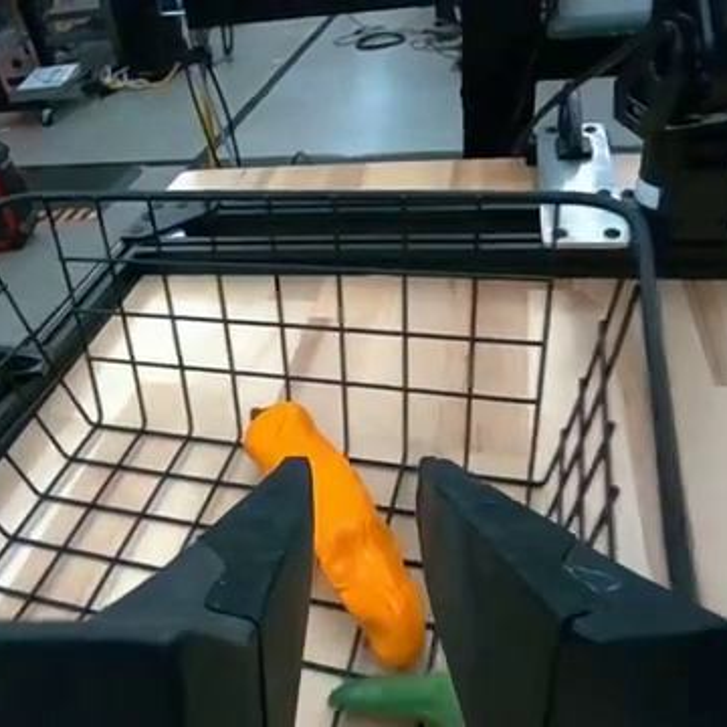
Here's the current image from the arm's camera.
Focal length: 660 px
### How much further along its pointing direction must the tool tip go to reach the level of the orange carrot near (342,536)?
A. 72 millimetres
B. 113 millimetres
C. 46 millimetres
B

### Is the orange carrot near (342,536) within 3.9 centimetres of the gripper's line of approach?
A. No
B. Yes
A

